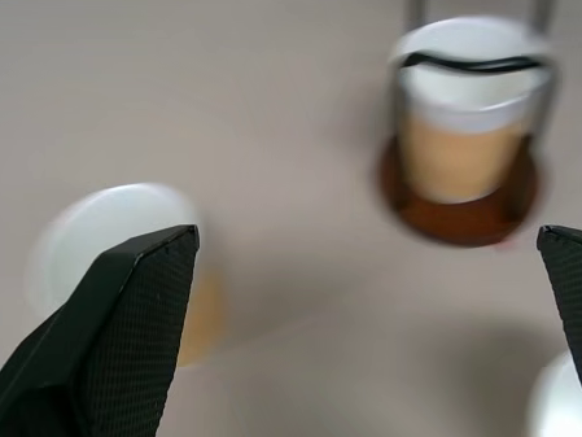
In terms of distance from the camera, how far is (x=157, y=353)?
3.28 inches

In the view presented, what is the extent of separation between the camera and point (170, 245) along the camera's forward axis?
0.090 meters

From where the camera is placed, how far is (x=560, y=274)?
0.315 feet

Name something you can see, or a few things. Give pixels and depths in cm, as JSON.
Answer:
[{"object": "loose cup", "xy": [93, 230], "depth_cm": 26.0}, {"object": "holder", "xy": [462, 209], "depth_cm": 30.1}]

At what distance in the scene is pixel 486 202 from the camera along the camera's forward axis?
0.300 m

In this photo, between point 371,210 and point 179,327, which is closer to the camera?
point 179,327

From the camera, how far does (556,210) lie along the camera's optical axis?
29.8 centimetres

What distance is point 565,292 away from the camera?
9.4cm

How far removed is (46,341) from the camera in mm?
65

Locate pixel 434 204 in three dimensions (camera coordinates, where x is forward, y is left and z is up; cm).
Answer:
(30.6, -8.7, 0.9)

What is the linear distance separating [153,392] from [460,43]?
226 millimetres

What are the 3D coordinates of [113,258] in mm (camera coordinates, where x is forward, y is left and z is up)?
(79, 27, -6)

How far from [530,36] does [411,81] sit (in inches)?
2.38

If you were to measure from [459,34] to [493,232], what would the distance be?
11.3 cm

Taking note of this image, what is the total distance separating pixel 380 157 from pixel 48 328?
29.1cm

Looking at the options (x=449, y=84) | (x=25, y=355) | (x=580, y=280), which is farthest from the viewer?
(x=449, y=84)

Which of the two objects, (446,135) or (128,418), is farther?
(446,135)

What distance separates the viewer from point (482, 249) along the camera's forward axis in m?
0.294
